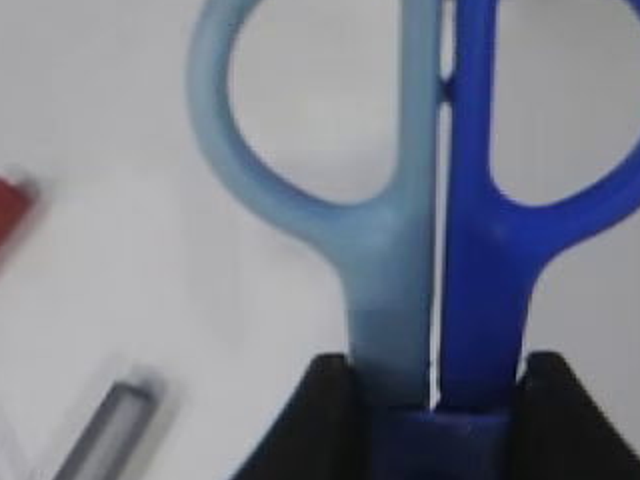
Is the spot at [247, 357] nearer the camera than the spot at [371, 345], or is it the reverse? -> the spot at [371, 345]
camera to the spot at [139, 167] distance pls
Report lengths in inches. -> around 10.9 inches
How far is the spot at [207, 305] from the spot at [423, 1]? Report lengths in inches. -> around 7.0 inches
